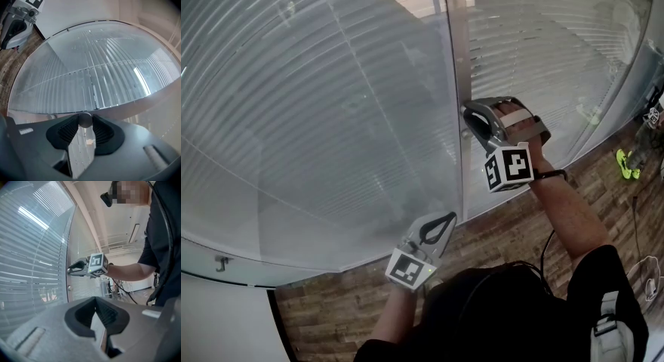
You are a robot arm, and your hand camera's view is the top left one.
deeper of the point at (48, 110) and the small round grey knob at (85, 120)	The point at (48, 110)
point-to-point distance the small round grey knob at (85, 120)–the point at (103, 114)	4.1 cm
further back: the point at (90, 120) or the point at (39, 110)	The point at (39, 110)
